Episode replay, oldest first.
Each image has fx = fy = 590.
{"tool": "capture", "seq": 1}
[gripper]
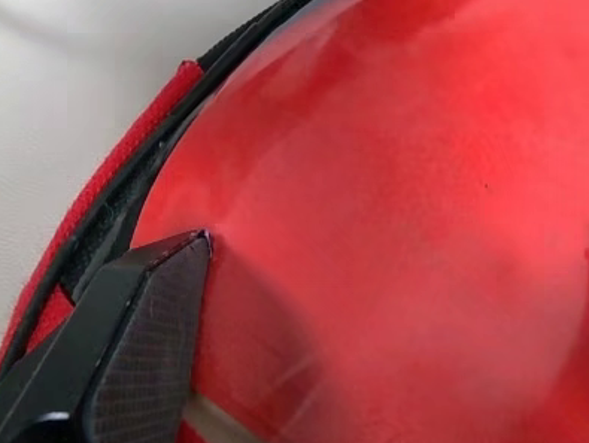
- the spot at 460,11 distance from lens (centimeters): 11.1
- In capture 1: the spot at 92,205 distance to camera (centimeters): 11.1
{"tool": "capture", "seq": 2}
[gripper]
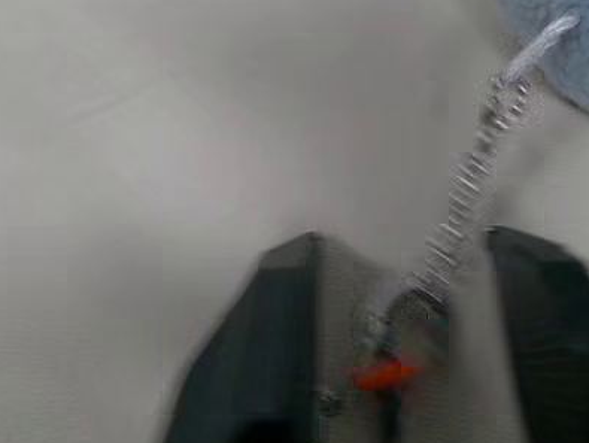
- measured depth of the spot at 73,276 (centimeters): 10.4
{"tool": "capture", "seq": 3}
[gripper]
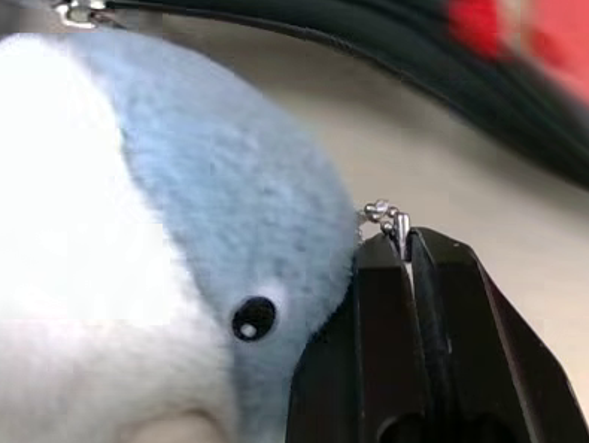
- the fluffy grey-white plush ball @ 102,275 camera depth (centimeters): 7.1
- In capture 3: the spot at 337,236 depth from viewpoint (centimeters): 8.0
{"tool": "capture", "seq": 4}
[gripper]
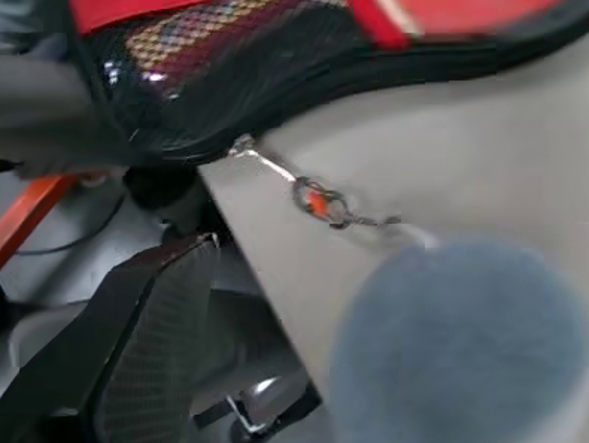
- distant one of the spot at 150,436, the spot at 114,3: spot at 114,3
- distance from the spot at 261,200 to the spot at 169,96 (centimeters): 5.7
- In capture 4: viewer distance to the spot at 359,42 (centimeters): 23.2
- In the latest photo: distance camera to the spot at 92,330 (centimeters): 7.2
